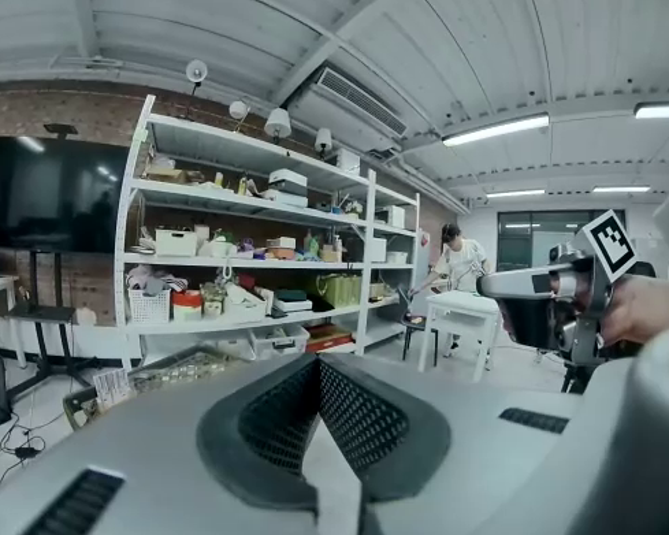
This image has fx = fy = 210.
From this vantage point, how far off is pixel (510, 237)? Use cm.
465.5 cm, roughly.

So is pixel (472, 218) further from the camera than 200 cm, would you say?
yep

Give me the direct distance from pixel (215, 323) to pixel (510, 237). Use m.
Around 6.622 m, point to point.

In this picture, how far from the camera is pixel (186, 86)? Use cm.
Its depth is about 116.5 cm.

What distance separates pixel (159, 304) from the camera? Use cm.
I'd estimate 95.8 cm.

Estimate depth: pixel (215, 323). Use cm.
Looks like 118.7 cm.

